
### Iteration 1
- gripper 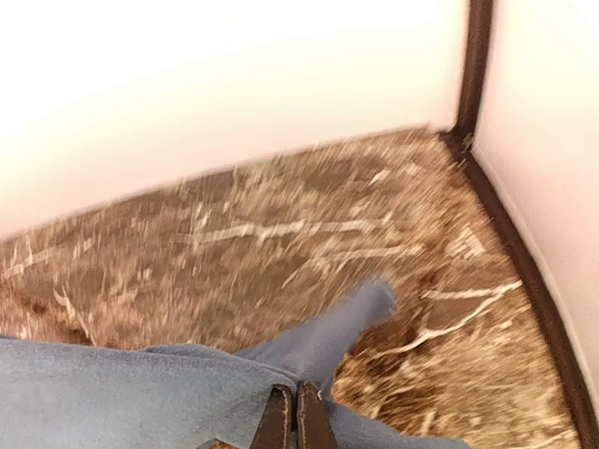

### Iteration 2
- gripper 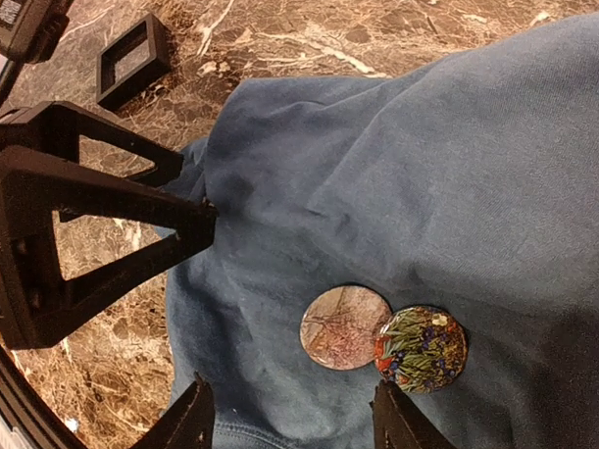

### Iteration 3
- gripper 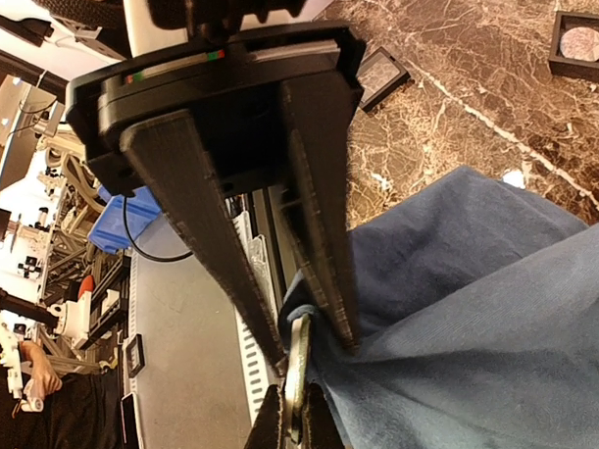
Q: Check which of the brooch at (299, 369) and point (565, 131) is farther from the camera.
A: Point (565, 131)
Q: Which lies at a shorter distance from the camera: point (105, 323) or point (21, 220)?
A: Point (105, 323)
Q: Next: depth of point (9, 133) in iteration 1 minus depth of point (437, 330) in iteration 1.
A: 7.8 cm
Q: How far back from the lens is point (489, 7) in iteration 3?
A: 28.2 cm
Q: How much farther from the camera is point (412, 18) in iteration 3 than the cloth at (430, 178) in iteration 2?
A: 24.8 cm
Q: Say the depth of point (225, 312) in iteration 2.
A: 17.0 cm
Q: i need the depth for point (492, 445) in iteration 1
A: 23.1 cm
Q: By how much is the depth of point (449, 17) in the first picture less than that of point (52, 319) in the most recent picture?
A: 39.4 cm
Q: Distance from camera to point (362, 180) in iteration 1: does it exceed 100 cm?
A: No
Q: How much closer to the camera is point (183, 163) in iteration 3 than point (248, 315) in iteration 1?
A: 28.6 cm
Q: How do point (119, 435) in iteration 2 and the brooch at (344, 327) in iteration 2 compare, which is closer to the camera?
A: The brooch at (344, 327) in iteration 2
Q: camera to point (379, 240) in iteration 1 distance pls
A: 39.1 cm
